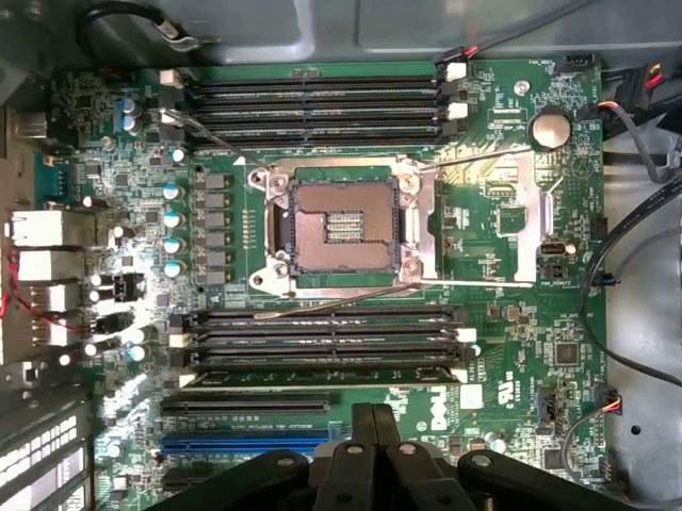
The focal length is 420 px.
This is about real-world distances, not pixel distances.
Question: How far is it from the point at (504, 348) over to the point at (83, 132)?
Answer: Approx. 0.263 m

Question: So how far is the point at (209, 83) from the point at (309, 251)?
Answer: Approx. 0.107 m

Question: Find out if the point at (309, 251) is farther than 0.1 m from the camera
Yes or no?
Answer: Yes

Question: Measure how far the point at (371, 188) and the point at (583, 227) are from each other.
Answer: Approx. 0.119 m

Question: i need the depth for the point at (83, 132)
Answer: Approx. 0.232 m

